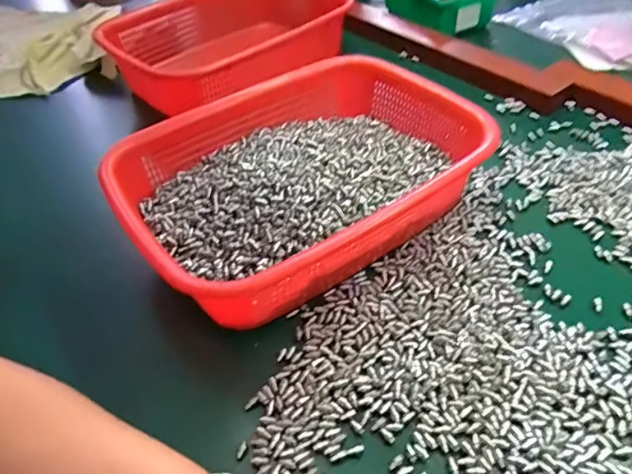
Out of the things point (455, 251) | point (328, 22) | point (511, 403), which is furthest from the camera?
point (328, 22)

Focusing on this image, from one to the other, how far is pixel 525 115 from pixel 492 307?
0.273 m

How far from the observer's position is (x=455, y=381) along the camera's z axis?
305 mm

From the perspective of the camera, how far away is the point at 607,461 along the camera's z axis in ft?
0.880

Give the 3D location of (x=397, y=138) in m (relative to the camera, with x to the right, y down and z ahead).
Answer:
(0.078, -0.094, 0.460)

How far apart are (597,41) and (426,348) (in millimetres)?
499

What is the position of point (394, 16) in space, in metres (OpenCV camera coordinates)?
(0.120, -0.338, 0.739)

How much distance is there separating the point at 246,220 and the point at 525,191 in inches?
9.90

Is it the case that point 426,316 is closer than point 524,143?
Yes

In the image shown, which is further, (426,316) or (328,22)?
(328,22)

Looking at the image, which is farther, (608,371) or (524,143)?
(524,143)

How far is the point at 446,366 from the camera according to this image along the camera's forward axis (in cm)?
31.1

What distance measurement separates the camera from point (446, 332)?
32.9 cm

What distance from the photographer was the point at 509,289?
1.162 ft

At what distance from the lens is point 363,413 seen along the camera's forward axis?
0.296 m

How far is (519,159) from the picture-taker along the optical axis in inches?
18.23

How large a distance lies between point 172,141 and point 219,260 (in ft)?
0.418

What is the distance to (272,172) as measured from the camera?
0.387 meters

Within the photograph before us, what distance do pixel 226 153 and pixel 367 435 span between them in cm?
26.3

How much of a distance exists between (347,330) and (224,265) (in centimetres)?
10.0

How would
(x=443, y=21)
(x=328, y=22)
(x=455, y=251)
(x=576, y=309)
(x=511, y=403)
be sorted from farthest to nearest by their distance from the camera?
(x=443, y=21) > (x=328, y=22) > (x=455, y=251) > (x=576, y=309) > (x=511, y=403)

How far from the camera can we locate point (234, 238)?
359 mm

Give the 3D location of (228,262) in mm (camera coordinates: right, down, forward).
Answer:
(-64, 18, 352)
